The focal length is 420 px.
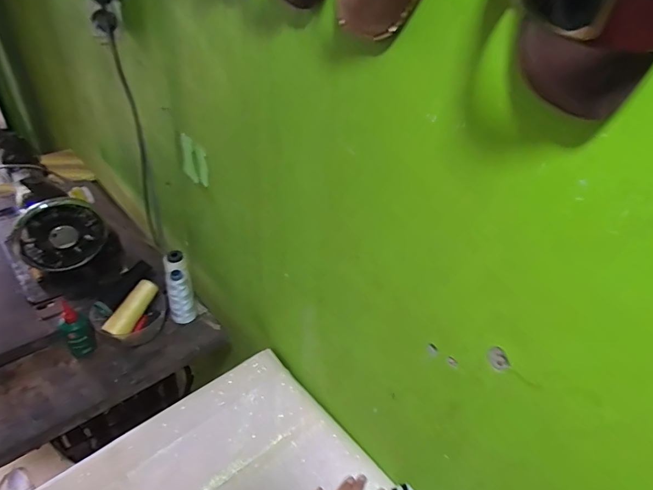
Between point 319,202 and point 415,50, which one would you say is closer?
point 415,50

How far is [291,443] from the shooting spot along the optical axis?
2.133 ft

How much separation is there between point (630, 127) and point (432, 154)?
0.145 meters

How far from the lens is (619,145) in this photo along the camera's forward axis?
0.244 meters

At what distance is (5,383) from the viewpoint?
0.692 m

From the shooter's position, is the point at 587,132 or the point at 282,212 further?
the point at 282,212

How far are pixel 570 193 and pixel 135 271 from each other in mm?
754

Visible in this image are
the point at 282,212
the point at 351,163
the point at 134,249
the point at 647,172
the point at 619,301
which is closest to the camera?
the point at 647,172

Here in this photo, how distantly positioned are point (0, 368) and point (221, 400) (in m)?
0.381

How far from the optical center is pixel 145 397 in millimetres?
1160

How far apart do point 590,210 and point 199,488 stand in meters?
0.598

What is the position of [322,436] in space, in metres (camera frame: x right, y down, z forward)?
(-0.007, 0.302, 0.669)

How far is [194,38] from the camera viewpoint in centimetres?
60.6

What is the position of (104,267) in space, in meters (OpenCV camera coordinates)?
(-0.466, 0.047, 0.905)

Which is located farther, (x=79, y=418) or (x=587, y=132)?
(x=79, y=418)

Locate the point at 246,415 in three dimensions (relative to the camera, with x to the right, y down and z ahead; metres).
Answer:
(-0.125, 0.269, 0.673)

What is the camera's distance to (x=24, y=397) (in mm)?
688

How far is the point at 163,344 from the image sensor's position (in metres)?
0.783

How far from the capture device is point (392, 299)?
463 millimetres

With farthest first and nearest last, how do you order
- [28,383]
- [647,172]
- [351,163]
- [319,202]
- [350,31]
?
1. [28,383]
2. [319,202]
3. [351,163]
4. [350,31]
5. [647,172]

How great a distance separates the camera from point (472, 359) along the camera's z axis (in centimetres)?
40.4

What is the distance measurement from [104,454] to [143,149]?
21.89 inches

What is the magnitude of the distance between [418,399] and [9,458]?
604 millimetres
